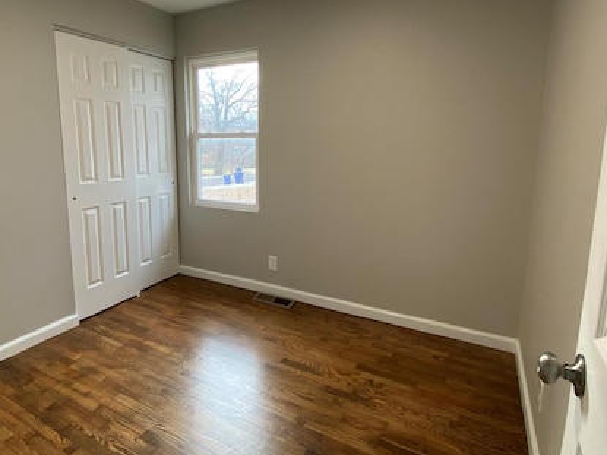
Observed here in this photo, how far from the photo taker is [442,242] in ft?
9.12

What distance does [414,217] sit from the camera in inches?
111

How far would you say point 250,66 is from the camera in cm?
313

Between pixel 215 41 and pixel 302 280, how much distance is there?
7.10ft

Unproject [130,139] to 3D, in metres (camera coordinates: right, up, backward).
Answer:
(-1.44, 0.73, -2.94)

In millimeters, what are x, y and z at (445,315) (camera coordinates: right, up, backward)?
(940, -585, -2880)

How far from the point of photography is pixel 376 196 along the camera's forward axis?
2878mm

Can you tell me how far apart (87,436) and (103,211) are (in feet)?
5.32

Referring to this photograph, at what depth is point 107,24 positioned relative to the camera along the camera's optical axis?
2.58 m

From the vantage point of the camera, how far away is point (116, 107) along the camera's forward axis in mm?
2762

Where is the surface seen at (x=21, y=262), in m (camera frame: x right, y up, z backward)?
(-1.84, -0.23, -2.26)

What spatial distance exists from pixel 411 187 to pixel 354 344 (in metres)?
1.13

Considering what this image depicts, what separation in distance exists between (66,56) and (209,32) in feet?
4.05

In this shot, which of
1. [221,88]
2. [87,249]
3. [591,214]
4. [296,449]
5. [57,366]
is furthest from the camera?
[221,88]

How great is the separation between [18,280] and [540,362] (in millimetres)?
2700

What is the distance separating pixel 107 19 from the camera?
2.57 metres

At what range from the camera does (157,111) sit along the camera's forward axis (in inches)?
127

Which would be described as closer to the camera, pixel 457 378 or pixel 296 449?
pixel 296 449

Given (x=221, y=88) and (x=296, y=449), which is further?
(x=221, y=88)

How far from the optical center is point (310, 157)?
3.00 metres

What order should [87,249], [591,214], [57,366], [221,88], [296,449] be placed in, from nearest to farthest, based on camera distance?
[591,214]
[296,449]
[57,366]
[87,249]
[221,88]

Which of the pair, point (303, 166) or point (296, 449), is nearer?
point (296, 449)

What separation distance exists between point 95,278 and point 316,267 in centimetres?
175
